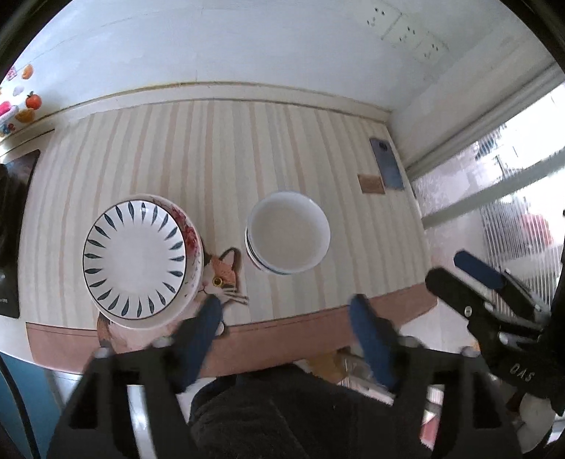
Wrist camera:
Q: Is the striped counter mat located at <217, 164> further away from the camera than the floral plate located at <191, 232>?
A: Yes.
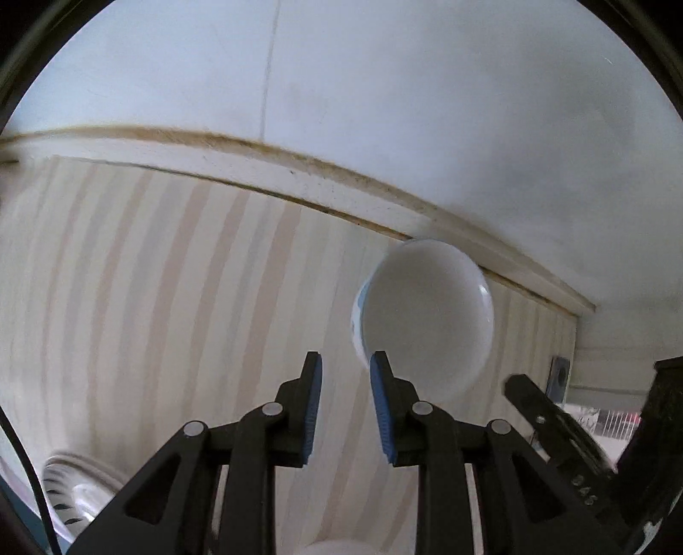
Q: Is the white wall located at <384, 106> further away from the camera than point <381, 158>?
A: No.
